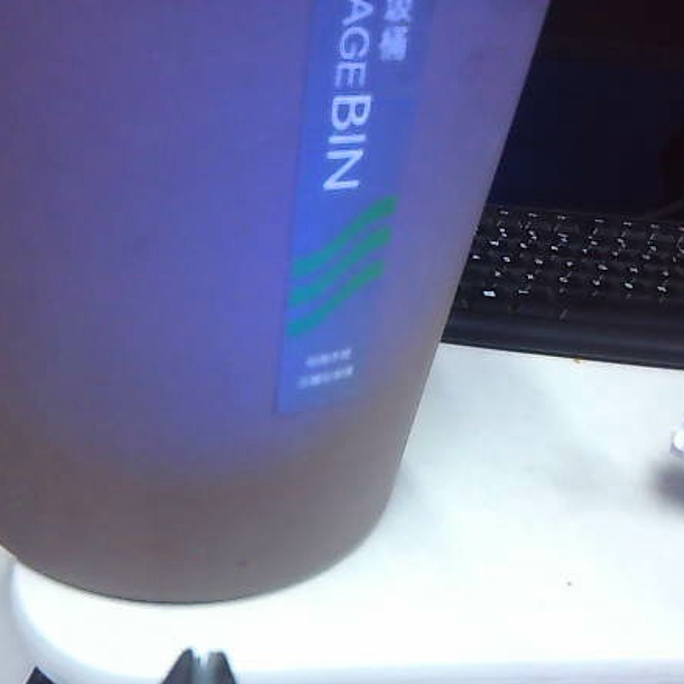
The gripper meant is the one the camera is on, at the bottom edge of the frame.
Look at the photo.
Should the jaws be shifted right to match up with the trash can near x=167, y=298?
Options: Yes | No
No
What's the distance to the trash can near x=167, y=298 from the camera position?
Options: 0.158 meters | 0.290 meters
0.158 meters
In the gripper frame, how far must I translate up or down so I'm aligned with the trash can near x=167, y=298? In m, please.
Up 0.018 meters.
